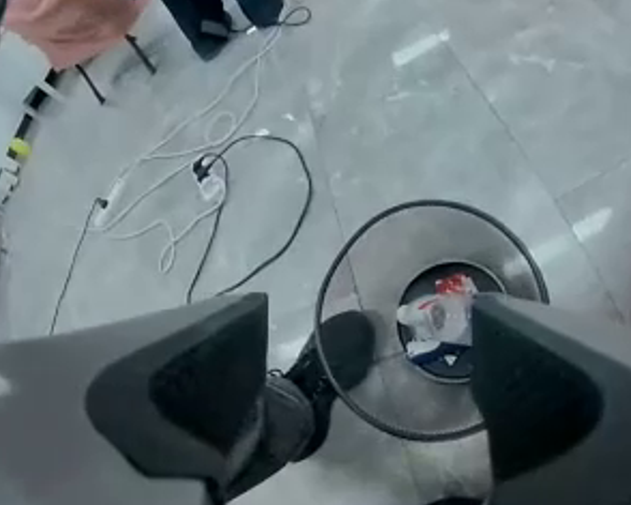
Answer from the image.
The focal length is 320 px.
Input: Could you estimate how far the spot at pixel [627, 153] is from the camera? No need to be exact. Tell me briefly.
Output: About 16 inches.
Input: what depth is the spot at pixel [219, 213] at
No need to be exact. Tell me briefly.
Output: 35 inches.
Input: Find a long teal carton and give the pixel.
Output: I don't see any long teal carton in this image.
